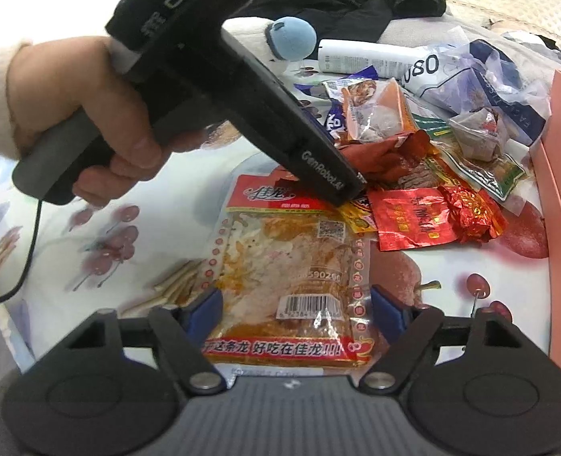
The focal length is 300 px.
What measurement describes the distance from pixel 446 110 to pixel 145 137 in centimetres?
36.6

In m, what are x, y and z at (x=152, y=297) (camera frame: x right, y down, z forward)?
(-0.077, 0.041, 0.163)

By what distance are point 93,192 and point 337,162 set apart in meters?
0.122

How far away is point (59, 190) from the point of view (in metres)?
0.120

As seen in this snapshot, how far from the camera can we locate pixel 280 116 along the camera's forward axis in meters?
0.115

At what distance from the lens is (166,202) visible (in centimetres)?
22.9

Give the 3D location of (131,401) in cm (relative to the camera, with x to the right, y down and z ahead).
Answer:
(-3.0, 3.4, 4.6)

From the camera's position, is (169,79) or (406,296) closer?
(169,79)

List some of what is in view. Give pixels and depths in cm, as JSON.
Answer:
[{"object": "red header", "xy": [272, 195], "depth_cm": 22.5}]

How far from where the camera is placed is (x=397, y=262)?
0.569 feet

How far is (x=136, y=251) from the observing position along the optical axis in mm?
191

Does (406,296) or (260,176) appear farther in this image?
(260,176)

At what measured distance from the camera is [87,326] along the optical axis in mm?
71

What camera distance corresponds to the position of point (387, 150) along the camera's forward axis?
0.199 metres

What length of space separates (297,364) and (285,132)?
0.103m

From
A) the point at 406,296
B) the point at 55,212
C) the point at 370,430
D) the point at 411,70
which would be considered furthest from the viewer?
the point at 411,70

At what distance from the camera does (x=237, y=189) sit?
9.20 inches

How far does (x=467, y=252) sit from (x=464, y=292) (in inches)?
1.39
